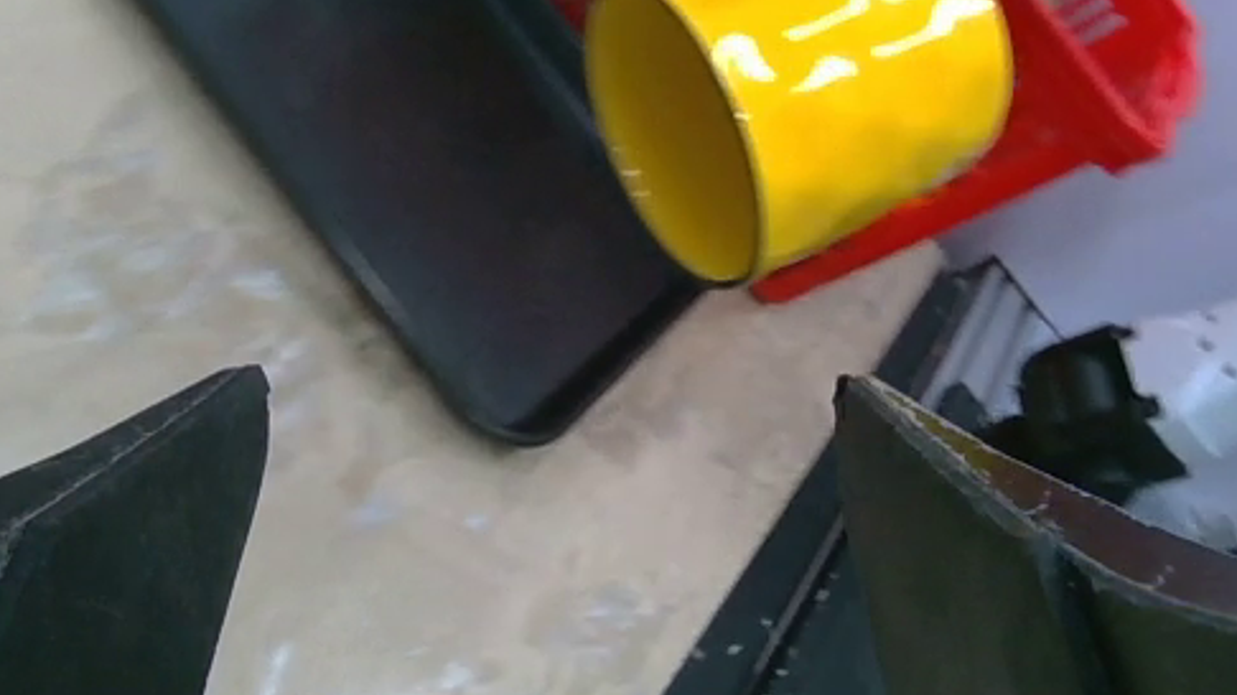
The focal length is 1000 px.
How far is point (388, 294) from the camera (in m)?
0.417
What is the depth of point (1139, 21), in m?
0.683
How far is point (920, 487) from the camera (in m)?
0.109
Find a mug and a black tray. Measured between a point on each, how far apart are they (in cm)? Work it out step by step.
Mug: pixel (792, 80), depth ≈ 22.9 cm
Black tray: pixel (408, 92), depth ≈ 51.6 cm
Difference across the image ≈ 14.9 cm
Depth difference = 51.6 - 22.9 = 28.7 cm
Total distance = sqrt(difference across the image^2 + depth difference^2) = sqrt(14.9^2 + 28.7^2) = 32.3 cm
